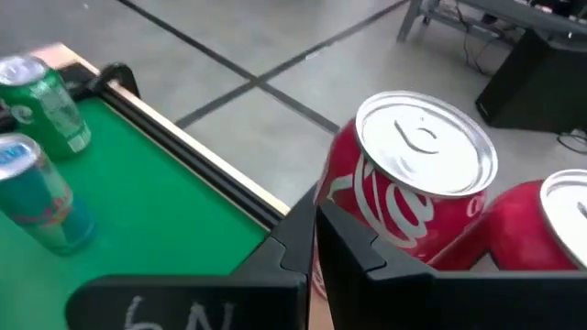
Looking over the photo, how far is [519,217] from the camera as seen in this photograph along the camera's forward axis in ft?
0.34

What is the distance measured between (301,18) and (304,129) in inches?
55.13

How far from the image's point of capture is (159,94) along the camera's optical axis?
1.75 meters

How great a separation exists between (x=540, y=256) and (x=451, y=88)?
2440 millimetres

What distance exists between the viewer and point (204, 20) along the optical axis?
7.809ft

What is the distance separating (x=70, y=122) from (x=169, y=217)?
176mm

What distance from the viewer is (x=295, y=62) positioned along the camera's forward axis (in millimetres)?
2153

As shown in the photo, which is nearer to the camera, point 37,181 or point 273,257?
point 273,257

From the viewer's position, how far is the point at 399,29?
101.40 inches

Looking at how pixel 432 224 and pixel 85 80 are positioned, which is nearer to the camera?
pixel 432 224

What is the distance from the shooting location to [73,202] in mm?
301

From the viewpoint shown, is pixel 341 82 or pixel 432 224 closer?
pixel 432 224

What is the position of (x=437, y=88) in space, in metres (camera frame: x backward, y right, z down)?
(-2.167, 1.062, -0.543)

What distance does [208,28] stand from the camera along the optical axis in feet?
7.56

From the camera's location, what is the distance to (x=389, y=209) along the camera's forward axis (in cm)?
10.3

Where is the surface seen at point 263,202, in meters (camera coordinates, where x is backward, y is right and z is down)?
(-0.383, -0.036, 0.050)

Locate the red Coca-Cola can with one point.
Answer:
(403, 198)

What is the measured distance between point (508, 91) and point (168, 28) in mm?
2385
